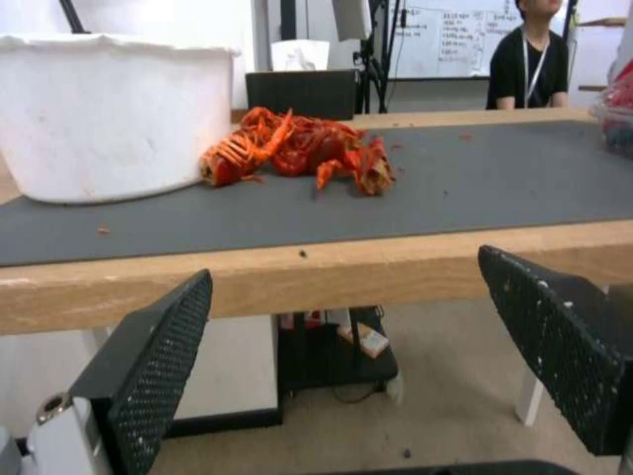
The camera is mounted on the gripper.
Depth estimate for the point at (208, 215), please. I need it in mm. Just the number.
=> 236
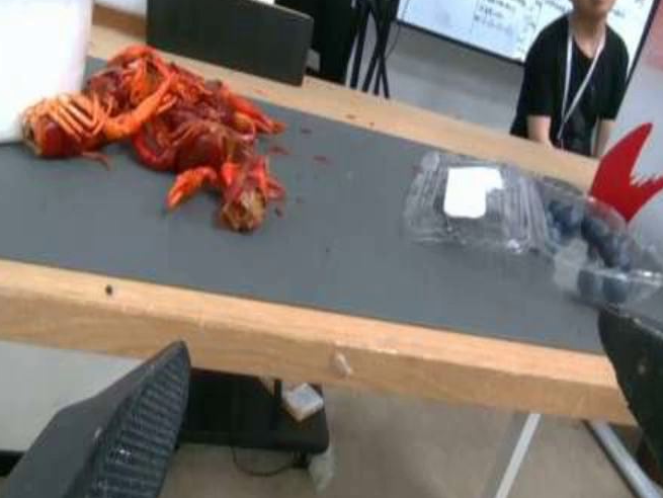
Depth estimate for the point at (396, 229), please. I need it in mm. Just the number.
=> 397
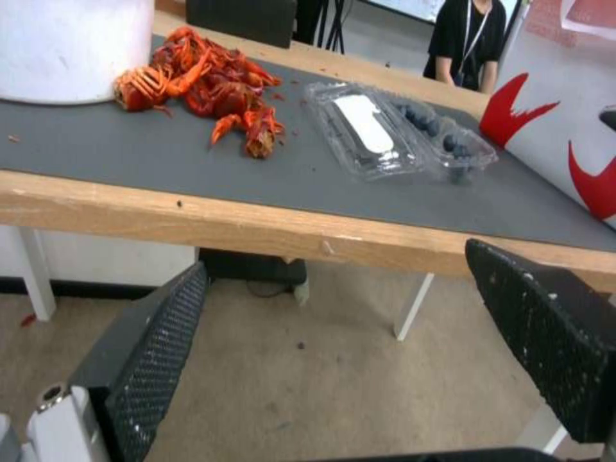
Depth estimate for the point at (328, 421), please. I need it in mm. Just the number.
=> 987
